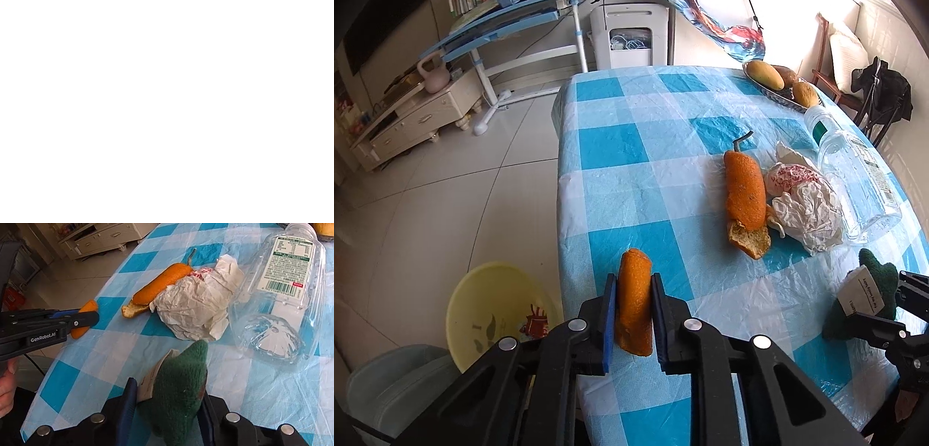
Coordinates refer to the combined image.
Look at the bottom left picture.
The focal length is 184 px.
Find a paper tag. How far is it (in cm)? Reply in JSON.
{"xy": [180, 389], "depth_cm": 9.2}
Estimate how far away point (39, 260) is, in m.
3.686
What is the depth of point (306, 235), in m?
0.099
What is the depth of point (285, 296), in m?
0.077
